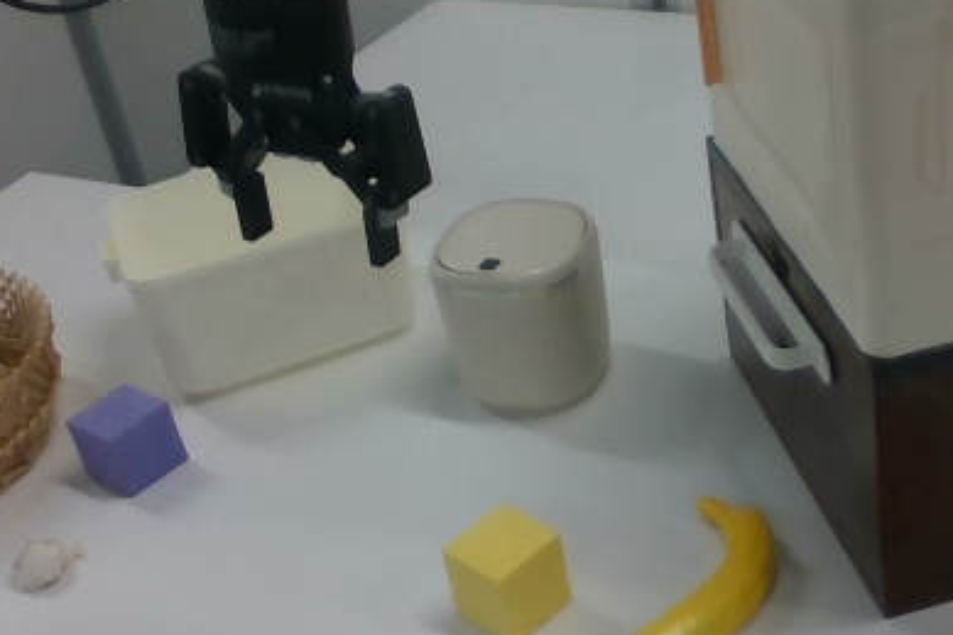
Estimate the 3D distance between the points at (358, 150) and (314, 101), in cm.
3.6
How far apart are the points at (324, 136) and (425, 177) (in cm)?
5.8
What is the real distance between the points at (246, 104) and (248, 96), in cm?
0.5
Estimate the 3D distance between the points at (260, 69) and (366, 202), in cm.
9.1
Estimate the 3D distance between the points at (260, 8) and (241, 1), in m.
0.012
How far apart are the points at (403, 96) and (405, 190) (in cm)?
5.0
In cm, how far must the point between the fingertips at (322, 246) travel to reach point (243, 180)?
5.9
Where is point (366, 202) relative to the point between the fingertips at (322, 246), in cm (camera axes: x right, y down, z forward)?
3.4, -2.1, -5.1
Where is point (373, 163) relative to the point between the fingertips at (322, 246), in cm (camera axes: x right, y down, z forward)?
3.7, -4.4, -4.0
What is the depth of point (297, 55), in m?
0.774
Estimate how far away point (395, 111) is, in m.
0.793
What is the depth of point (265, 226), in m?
0.888
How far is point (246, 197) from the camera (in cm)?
86.7
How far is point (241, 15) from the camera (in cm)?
76.2
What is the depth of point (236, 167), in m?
0.852
